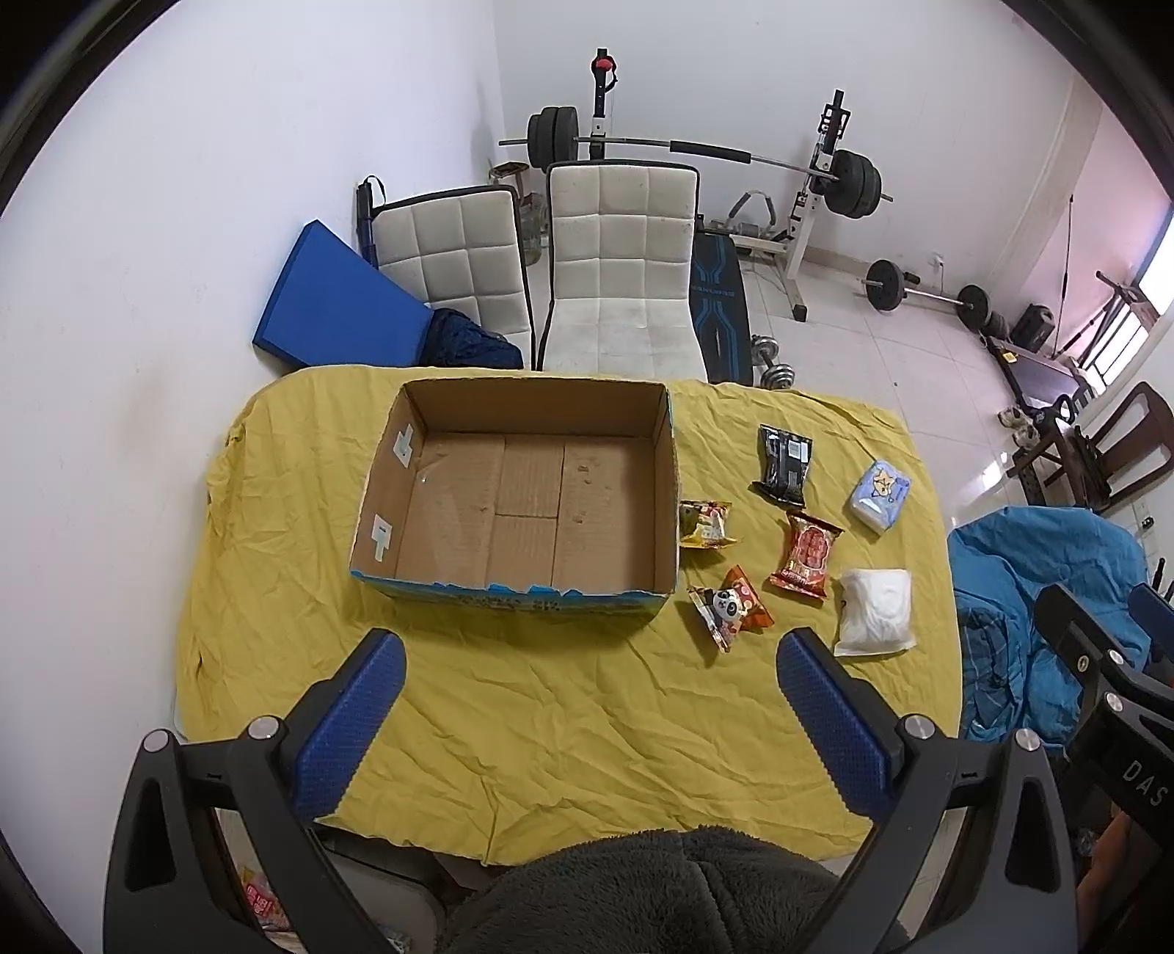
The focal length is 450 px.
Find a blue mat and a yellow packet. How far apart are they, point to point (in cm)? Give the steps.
Blue mat: pixel (330, 309), depth ≈ 74.0 cm
Yellow packet: pixel (704, 523), depth ≈ 51.8 cm
Offset across the image ≈ 77.5 cm
Depth offset = 74.0 - 51.8 = 22.2 cm
Total distance = √(offset across the image² + depth offset²) = √(77.5² + 22.2²) = 80.6 cm
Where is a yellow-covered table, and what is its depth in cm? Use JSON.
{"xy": [557, 704], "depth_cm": 45.2}
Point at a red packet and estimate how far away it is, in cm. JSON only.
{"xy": [807, 553], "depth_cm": 51.1}
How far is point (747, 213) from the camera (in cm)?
184.5
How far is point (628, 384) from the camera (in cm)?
51.7
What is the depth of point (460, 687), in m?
0.46
